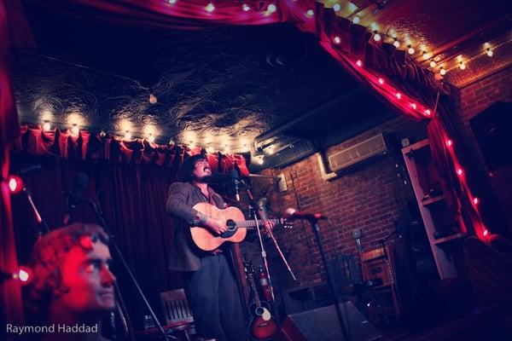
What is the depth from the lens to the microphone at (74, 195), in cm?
233.0
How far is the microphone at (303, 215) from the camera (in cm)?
302.9
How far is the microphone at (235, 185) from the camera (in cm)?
443.8
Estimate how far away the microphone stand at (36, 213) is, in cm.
244.3
